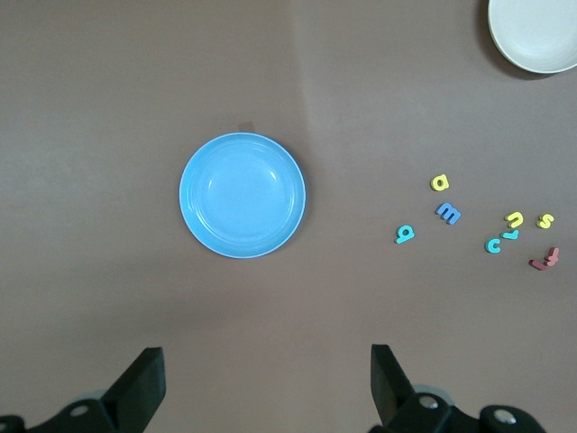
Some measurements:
Q1. What is the depth gap between the gripper fingertips and the blue plate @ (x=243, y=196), along the approach direction only?
A1. 41.3cm

Q2. Measure the sideways offset of the blue plate from the jaws.
A2. 6.8cm left

Q3. In its own camera frame, must the tool tip rise or drop to point straight at the blue plate?
A3. up

